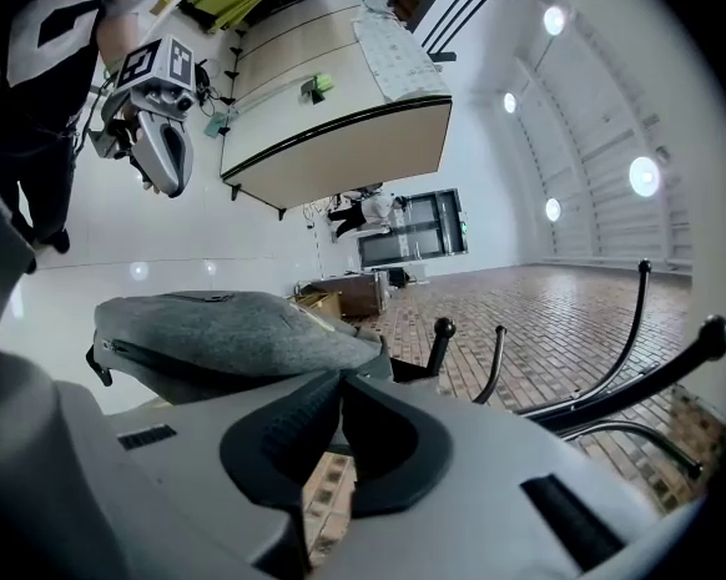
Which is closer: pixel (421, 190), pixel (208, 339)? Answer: pixel (208, 339)
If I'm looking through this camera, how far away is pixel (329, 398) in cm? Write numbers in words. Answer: ten centimetres
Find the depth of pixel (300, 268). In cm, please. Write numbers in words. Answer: two hundred eleven centimetres
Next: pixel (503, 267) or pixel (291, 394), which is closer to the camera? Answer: pixel (291, 394)
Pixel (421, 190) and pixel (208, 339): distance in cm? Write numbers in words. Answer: four hundred twenty-seven centimetres
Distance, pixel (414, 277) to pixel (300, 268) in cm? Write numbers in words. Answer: one hundred ninety-five centimetres
